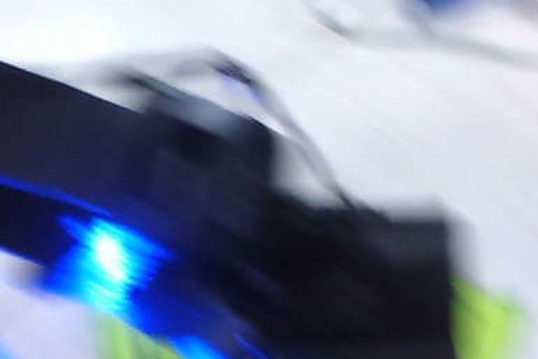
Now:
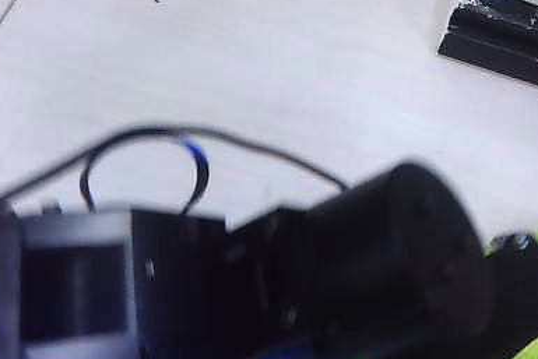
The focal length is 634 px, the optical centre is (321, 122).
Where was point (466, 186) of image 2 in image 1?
out of view
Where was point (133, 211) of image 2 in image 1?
moved
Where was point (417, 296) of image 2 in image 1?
on the gripper
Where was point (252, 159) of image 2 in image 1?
hidden
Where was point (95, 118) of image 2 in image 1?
hidden
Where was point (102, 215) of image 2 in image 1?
moved
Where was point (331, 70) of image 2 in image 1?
[536, 269]
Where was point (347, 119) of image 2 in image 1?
out of view
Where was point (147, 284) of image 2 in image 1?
on the gripper
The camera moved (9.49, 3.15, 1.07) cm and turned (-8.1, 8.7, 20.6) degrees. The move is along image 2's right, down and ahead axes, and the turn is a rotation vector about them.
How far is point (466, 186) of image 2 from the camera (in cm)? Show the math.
In image 1: out of view, so can't triangulate
Depth by eye ≈ 46.1 cm
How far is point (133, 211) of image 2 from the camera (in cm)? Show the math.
In image 1: it moved, so can't triangulate
Depth by eye ≈ 19.4 cm
